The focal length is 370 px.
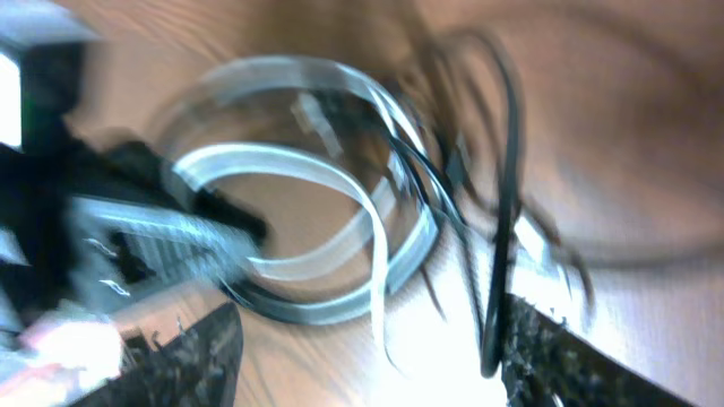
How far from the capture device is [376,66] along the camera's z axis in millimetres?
218

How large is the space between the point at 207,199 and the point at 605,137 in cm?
17.3

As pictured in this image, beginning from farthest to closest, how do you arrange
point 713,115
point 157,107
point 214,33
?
point 157,107 → point 214,33 → point 713,115

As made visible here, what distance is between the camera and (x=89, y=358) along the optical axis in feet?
2.699

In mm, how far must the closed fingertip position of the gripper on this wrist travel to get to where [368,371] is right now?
156

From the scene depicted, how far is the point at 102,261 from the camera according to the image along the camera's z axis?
0.499 ft

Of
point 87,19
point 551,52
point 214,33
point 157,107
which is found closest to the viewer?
point 551,52

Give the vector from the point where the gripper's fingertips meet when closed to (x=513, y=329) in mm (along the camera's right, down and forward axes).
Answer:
(34, -7, -15)

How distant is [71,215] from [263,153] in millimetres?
166

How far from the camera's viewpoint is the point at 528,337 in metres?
0.074

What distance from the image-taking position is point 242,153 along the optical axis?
0.317 metres

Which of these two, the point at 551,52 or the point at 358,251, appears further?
the point at 358,251

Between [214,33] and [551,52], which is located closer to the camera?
[551,52]

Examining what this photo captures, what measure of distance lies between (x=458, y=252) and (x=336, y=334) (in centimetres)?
11.1

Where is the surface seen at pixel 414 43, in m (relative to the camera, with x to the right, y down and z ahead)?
(0.031, -0.087, 0.200)

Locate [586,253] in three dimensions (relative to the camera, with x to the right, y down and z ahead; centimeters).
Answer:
(9.4, 2.2, 15.1)

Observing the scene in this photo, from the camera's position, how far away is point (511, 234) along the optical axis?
0.170 m

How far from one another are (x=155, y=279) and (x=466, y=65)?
6.94 inches

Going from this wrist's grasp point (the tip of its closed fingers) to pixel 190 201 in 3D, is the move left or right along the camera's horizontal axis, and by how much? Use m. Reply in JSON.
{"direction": "left", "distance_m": 0.076}

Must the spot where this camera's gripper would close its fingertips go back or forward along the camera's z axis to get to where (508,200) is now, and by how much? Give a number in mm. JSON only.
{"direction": "forward", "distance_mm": 76}

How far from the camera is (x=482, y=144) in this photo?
17.7 centimetres

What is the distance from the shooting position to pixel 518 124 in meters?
0.166

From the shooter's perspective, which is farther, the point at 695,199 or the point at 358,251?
the point at 358,251

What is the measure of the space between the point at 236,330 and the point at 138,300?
0.095 metres

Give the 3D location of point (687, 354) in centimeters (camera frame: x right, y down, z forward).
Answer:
(11.8, 5.5, 13.1)

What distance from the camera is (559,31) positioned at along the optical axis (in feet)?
0.503

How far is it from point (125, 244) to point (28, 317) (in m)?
0.049
